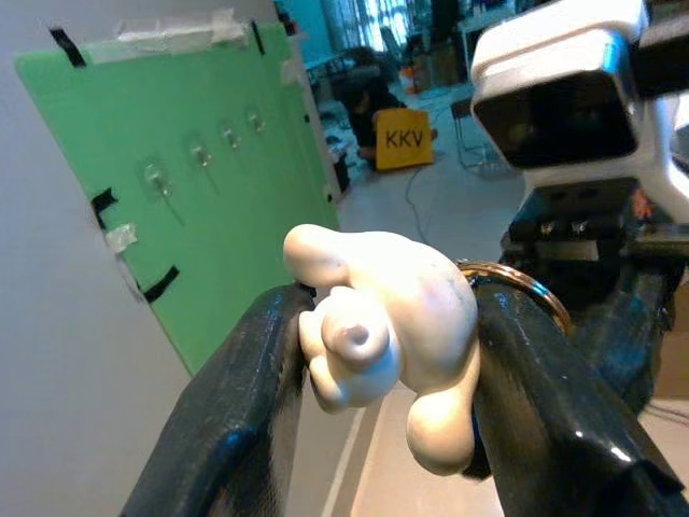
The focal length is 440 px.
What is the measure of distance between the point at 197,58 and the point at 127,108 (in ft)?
0.585

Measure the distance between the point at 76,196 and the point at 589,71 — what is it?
0.492m

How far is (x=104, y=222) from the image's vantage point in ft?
1.592

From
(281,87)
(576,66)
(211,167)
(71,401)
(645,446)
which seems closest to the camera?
(645,446)

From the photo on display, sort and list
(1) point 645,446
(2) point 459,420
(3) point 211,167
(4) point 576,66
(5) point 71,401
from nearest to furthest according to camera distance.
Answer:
(1) point 645,446 < (2) point 459,420 < (4) point 576,66 < (5) point 71,401 < (3) point 211,167

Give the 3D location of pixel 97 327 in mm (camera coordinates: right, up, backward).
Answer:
(-273, -70, -474)

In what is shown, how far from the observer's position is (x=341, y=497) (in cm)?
92.8

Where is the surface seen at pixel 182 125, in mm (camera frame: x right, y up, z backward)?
(-231, 191, -605)

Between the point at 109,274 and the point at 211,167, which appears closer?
the point at 109,274

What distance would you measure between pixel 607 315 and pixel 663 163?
5.3 cm

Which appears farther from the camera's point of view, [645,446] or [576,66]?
[576,66]

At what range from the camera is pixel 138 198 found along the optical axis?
527mm

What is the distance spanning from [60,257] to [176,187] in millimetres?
184

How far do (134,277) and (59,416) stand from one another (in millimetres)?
162

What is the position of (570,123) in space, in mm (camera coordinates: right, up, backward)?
(63, 40, -124)

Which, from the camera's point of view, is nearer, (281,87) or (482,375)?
(482,375)

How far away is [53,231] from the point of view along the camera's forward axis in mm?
435

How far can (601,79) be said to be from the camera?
11.0 centimetres

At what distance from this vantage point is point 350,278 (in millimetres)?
89

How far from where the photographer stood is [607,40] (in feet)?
0.358

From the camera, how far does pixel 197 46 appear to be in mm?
651

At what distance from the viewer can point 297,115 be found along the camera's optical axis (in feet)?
3.058
